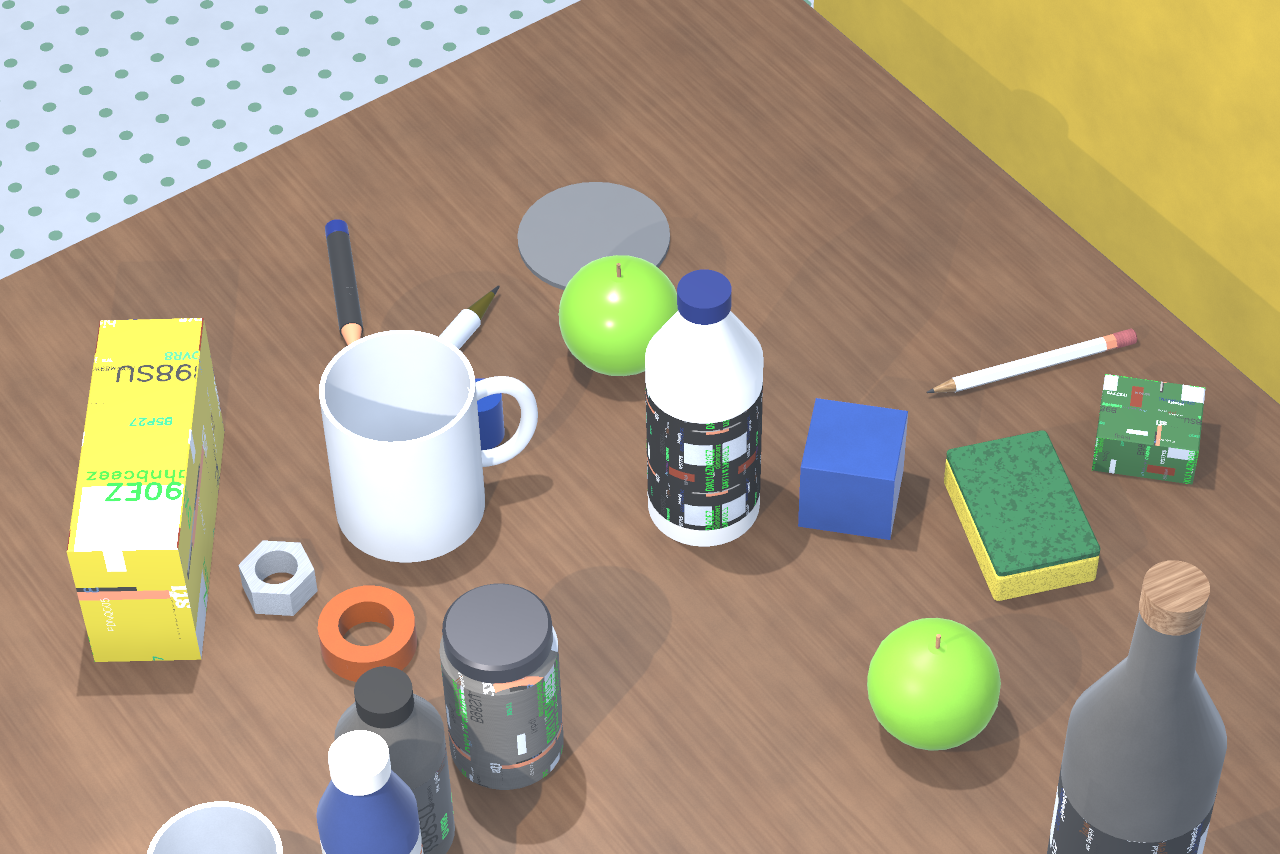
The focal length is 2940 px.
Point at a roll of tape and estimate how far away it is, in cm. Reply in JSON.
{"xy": [362, 611], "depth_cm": 169.3}
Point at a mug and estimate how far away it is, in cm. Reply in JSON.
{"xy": [420, 475], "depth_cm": 167.3}
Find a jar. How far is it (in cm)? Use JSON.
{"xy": [502, 686], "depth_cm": 154.9}
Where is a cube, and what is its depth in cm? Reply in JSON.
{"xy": [852, 468], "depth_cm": 170.0}
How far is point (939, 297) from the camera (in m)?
1.865
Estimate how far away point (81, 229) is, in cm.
318.1
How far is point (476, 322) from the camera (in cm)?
184.3
